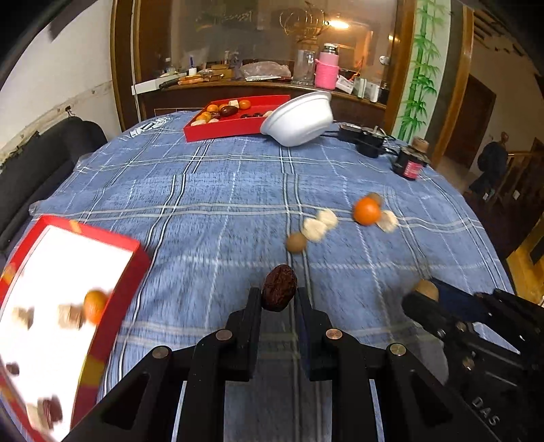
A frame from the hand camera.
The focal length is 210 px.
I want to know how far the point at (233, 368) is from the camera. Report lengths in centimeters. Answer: ~6.4 cm
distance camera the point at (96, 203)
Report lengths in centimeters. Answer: ~23.7 cm
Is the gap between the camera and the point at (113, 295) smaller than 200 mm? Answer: yep
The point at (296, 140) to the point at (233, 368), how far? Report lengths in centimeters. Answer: ~35.5 cm
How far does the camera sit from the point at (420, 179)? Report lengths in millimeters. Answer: ~345 mm
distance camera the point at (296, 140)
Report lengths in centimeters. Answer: ~33.6 cm
